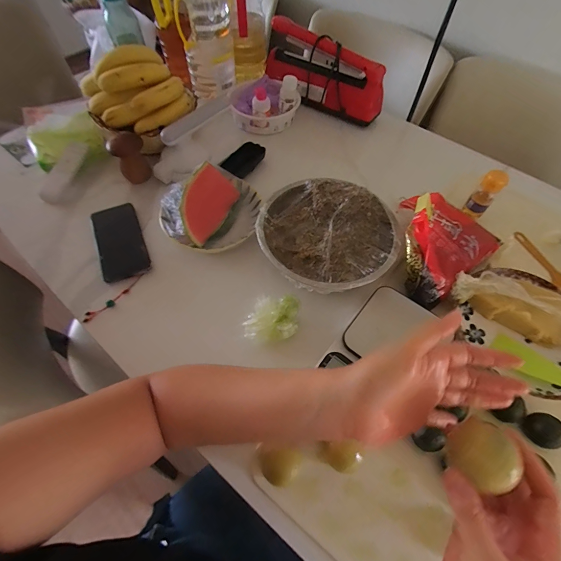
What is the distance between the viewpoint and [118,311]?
491 millimetres

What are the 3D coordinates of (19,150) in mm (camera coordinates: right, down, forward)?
(-566, -281, 674)

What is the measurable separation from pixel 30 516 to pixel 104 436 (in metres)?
0.068

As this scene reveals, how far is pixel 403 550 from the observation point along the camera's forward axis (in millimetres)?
324

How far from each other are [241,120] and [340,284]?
0.465 meters

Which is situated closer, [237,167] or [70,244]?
[70,244]

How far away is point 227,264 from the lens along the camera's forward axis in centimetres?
53.0

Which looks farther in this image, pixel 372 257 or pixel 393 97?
pixel 393 97

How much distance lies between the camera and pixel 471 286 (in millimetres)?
451

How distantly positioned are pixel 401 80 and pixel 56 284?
82.4 cm

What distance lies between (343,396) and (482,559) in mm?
132

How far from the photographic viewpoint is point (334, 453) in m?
0.352

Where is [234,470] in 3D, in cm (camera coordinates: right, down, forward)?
(-5.4, 22.1, 36.2)

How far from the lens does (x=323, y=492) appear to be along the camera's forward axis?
358mm

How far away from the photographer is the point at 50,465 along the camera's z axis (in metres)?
0.228

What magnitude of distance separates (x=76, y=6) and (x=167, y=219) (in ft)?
2.922

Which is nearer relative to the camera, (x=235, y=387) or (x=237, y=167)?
(x=235, y=387)

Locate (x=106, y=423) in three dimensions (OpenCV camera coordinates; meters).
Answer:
(-0.156, 0.127, 0.277)

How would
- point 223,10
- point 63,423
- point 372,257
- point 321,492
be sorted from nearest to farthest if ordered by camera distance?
point 63,423
point 321,492
point 372,257
point 223,10

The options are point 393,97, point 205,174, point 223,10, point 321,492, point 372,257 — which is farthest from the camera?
point 393,97

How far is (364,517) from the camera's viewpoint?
1.124 ft

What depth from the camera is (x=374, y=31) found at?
69.9 centimetres

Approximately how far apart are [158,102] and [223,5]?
0.221 m
